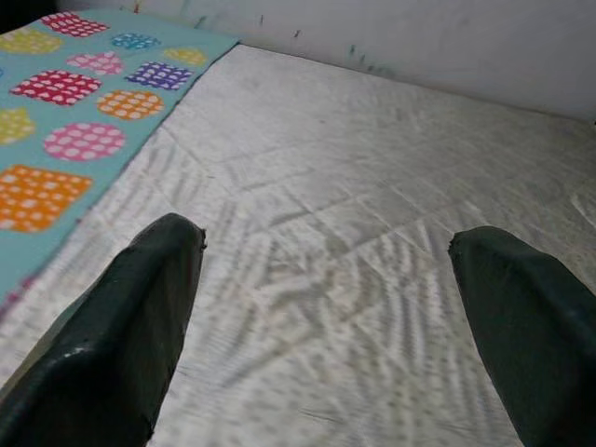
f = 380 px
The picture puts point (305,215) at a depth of 0.63 meters.
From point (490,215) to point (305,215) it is 0.38 meters.
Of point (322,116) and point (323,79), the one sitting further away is point (323,79).
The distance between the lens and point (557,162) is 0.99 meters.
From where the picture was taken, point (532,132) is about 1.12 meters away.
